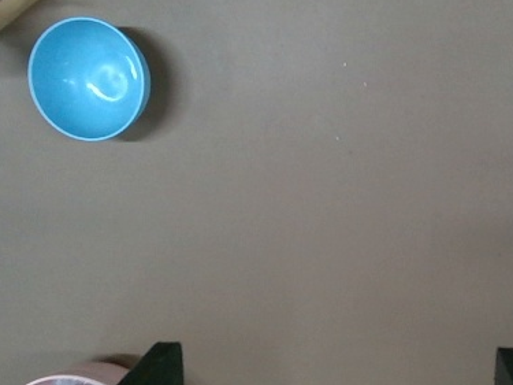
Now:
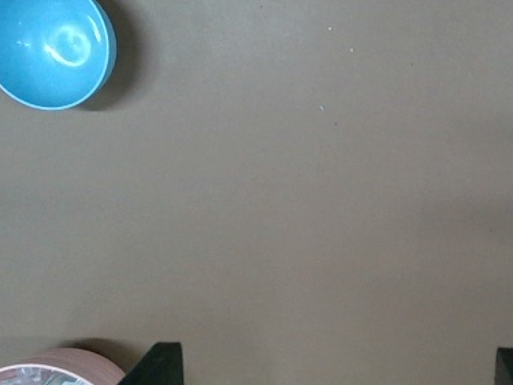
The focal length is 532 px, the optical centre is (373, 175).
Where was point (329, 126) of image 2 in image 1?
[344, 155]
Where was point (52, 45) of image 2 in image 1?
[94, 83]
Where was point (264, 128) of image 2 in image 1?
[284, 156]
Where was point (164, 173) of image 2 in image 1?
[192, 198]
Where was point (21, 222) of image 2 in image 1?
[61, 244]
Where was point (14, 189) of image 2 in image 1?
[56, 213]
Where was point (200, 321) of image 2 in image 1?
[223, 339]
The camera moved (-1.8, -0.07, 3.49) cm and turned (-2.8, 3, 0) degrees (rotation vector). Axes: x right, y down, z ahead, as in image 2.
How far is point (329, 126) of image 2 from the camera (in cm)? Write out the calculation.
In image 1: (344, 155)
Lens distortion: small
Corrected for the turn = (344, 155) rotated by (2.8, -3, 0) degrees = (316, 129)
Disparity in x = 316 - 329 = -13 px
Pixels from centre = 316 - 373 = -57 px
Depth = (focal length * move right - pixels from centre * move ahead) / disparity = (532 * (-1.8) - (-57) * 3.49) / (-13) = (-957.6 - (-198.93)) / (-13) = -758.67 / (-13) = 58.4 cm
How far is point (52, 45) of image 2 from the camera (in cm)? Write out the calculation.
In image 1: (94, 83)
Lens distortion: small
Corrected for the turn = (94, 83) rotated by (2.8, -3, 0) degrees = (54, 53)
Disparity in y = 53 - 45 = 8 px, too small to triangulate
Depth ≈ 55.9 cm
